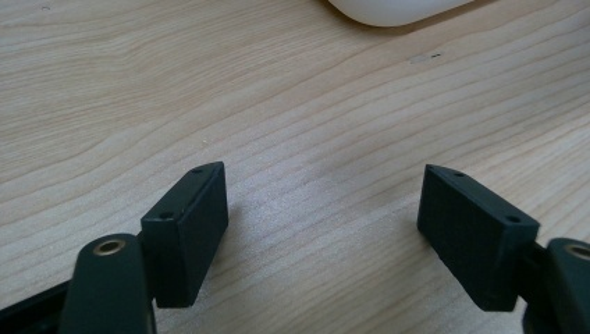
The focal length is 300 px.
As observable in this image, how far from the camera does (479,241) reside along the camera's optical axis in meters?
0.07

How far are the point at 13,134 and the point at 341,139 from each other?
134 millimetres

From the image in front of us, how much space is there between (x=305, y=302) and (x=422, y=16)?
0.15m

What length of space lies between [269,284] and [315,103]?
76mm

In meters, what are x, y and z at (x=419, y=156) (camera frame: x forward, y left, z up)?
(0.120, -0.049, 0.004)

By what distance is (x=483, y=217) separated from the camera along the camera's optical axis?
0.06 m

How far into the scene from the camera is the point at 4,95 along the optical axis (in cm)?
13.2

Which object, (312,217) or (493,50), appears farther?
(493,50)

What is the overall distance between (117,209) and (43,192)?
0.03 meters

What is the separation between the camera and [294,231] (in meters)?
0.10

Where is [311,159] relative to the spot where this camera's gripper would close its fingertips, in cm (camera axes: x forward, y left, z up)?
(0.5, 0.3, 1.1)

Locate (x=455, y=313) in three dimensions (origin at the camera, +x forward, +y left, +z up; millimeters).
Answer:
(92, -49, -45)

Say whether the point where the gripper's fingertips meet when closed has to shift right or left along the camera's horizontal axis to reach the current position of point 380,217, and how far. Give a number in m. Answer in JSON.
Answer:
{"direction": "right", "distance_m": 0.021}

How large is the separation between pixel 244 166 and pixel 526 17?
0.569ft

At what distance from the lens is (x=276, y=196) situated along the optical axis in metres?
0.11

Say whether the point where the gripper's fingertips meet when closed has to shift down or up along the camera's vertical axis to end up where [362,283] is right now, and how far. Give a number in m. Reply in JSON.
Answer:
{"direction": "down", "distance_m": 0.030}

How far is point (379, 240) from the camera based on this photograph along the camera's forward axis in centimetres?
10.4

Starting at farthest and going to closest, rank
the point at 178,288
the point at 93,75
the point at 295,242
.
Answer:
the point at 93,75 → the point at 295,242 → the point at 178,288

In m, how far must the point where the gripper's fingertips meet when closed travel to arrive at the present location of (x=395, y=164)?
0.03

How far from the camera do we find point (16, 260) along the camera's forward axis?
0.324ft

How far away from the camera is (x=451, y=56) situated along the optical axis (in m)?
0.15

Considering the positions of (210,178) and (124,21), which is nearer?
(210,178)

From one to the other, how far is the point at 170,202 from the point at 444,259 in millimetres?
72

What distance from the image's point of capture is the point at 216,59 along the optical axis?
14.5 cm

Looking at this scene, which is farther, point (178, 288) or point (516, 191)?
point (516, 191)

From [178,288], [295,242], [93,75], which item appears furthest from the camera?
[93,75]

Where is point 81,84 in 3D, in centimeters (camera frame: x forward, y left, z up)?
(13.6, 9.7, 3.8)
